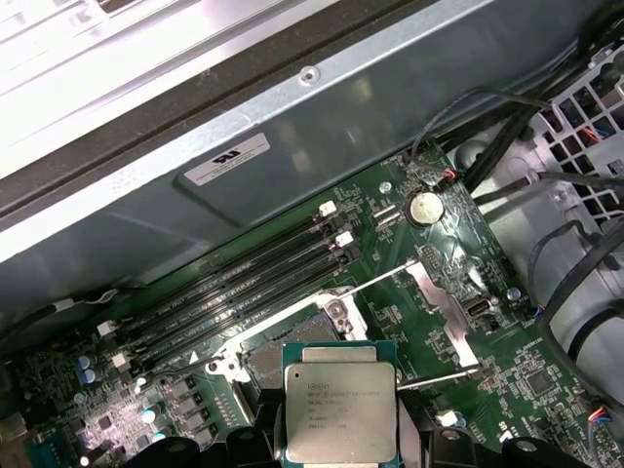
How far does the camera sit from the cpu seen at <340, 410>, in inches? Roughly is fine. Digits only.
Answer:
6
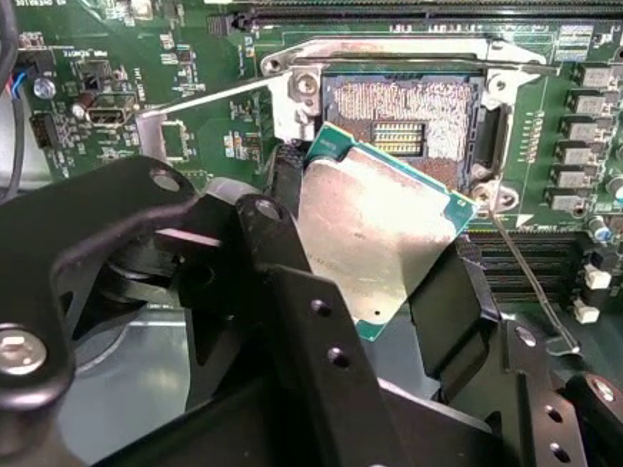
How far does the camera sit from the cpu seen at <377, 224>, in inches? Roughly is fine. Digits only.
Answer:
6
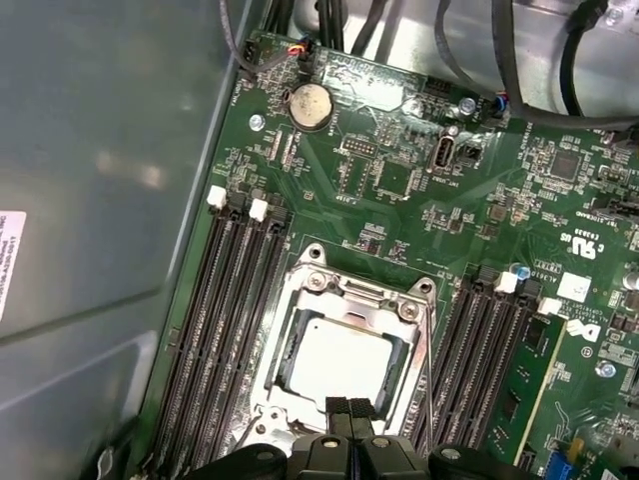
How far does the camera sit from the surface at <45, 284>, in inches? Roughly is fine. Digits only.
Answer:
4
